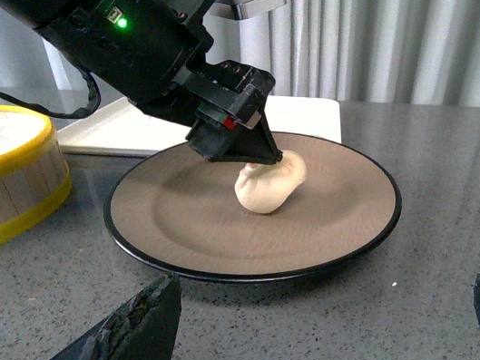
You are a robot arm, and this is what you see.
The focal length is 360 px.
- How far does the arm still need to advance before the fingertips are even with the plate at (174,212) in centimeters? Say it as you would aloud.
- seventeen centimetres
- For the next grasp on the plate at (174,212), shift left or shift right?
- left
